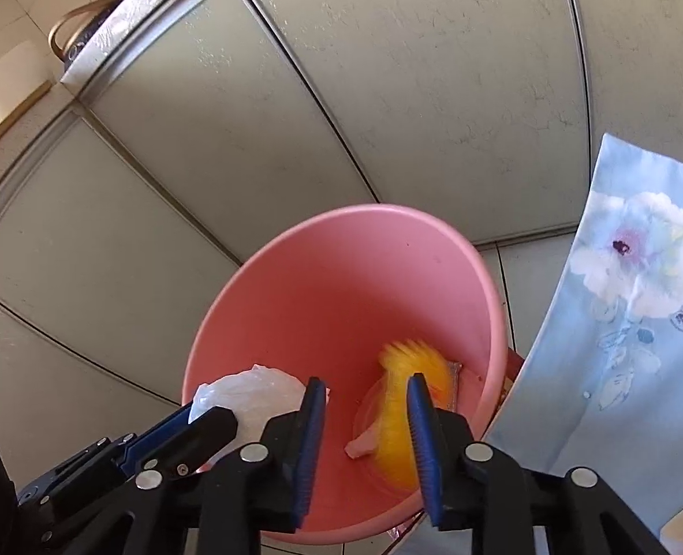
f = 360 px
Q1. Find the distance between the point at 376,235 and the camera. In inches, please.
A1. The depth is 10.2 inches.

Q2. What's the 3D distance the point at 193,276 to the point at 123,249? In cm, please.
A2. Approximately 17.3 centimeters.

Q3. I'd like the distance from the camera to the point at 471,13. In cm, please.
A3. The depth is 33.6 centimeters.

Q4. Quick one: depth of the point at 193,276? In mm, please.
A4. Somewhere near 694 millimeters.

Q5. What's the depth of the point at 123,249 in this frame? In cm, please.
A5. It's 55.2 centimeters away.

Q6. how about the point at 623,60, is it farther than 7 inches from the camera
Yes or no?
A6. Yes

